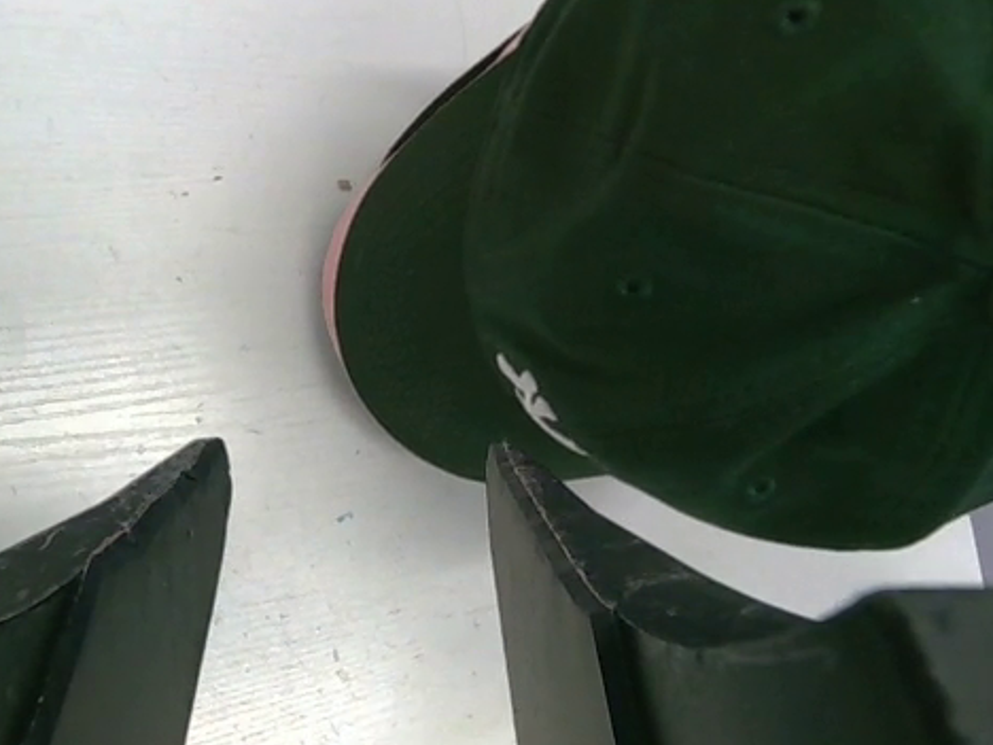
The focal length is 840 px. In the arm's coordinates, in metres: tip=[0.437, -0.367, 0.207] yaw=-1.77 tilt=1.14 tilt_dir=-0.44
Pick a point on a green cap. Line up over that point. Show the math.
Green cap: pixel (728, 249)
Where the gripper would land: (148, 499)
Gap right in the picture ≈ 0.076 m
Gap up in the picture ≈ 0.045 m
Picture right, in the arm's axes = (cos(yaw), sin(yaw)) = (cos(-1.77), sin(-1.77)) = (-0.198, -0.980)
Picture up, in the arm's axes = (-sin(yaw), cos(yaw)) = (0.980, -0.198)
Move = gap right · picture right + gap up · picture up = 0.076 · (-0.198, -0.980) + 0.045 · (0.980, -0.198) = (0.029, -0.083) m
Target = tip + move = (0.437, -0.367) + (0.029, -0.083) = (0.466, -0.450) m
Length of the move = √(0.029² + (-0.083)²) = 0.088 m
Lined up already (within 0.02 m)? 0.088 ≥ 0.02, so no
